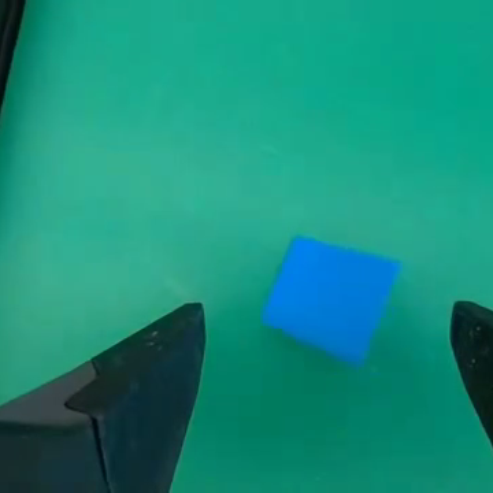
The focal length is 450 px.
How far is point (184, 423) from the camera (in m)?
0.091
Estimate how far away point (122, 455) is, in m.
0.066
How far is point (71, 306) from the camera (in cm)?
13.3
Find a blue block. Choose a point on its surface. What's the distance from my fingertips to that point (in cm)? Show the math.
Where the fingertips would meet: at (326, 328), depth ≈ 11.0 cm
Blue block: at (329, 297), depth ≈ 13.0 cm
Ahead = object depth − fingertip depth = 13.0 − 11.0 = 2.0 cm
Right of the fingertips ≈ 0.3 cm
Down from the fingertips ≈ -0.5 cm
Total distance = √(ahead² + right² + down²) = √(2.0² + 0.3² + (-0.5)²) = 2.1 cm
